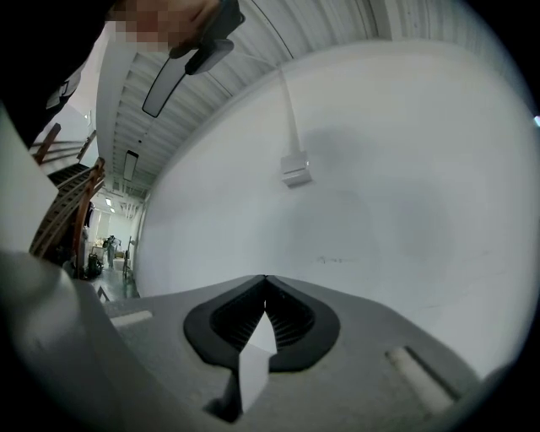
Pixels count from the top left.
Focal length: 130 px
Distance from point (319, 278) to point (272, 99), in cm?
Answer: 85.1 cm
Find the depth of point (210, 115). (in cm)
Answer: 115.0 cm
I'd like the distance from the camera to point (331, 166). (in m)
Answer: 0.328 m
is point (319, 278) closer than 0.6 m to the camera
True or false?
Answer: True
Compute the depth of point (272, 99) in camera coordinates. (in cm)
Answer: 57.1 cm
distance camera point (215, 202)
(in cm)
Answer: 58.3 cm
